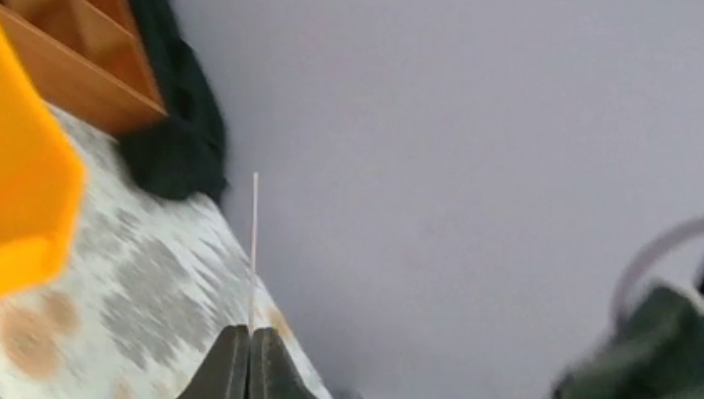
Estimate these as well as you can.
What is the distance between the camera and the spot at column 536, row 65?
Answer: Its depth is about 759 millimetres.
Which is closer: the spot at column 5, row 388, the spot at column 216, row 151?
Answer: That's the spot at column 5, row 388.
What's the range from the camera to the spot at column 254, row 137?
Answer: Its depth is about 809 millimetres.
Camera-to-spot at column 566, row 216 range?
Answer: 778 millimetres or so.
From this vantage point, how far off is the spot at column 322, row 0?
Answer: Somewhere near 777 millimetres.
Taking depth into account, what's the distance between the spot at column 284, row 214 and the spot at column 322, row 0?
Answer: I get 235 millimetres.
